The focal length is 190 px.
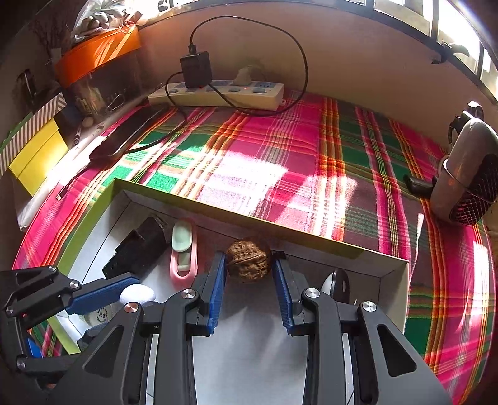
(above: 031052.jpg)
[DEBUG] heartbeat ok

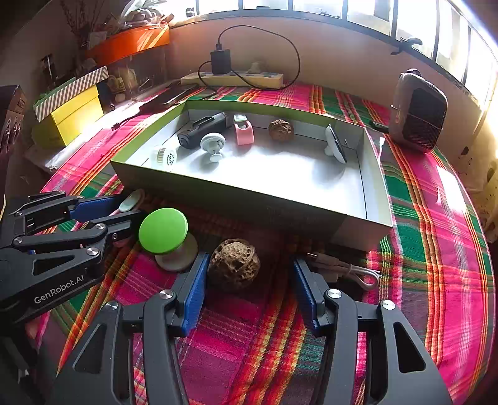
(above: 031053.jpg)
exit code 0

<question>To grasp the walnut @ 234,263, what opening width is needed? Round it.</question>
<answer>3 cm</answer>
